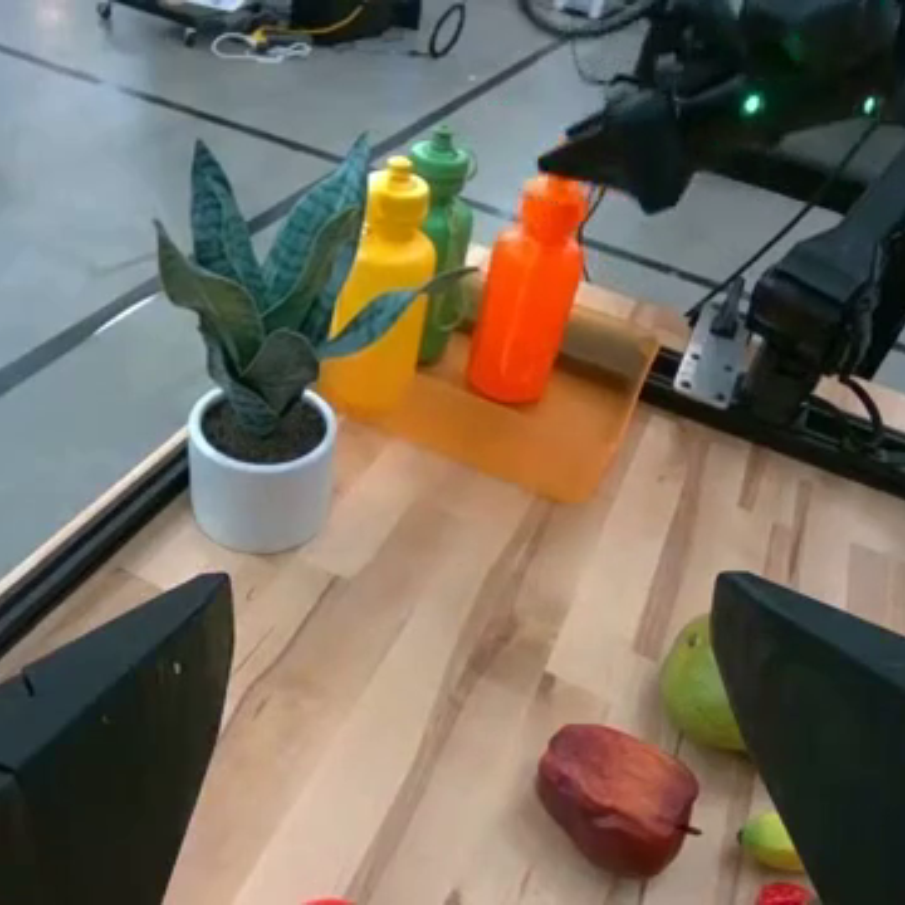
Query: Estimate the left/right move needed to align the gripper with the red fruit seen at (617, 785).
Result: Best guess: 9.1cm to the right.
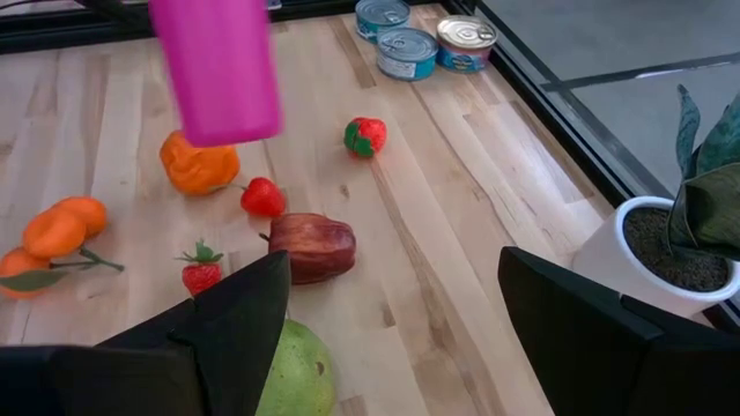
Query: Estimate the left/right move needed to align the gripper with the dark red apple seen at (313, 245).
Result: Best guess: 5.5cm to the left.
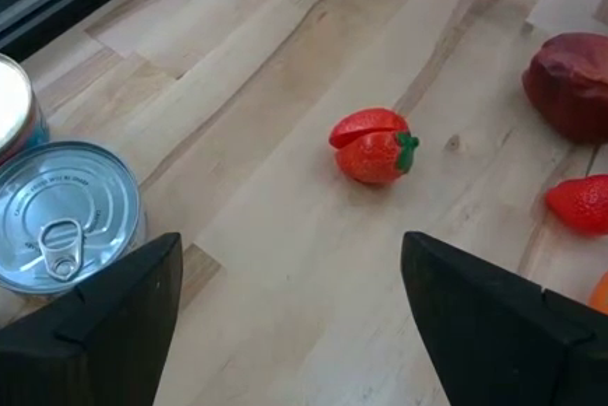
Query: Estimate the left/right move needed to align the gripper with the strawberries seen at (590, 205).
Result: Best guess: 18.4cm to the right.
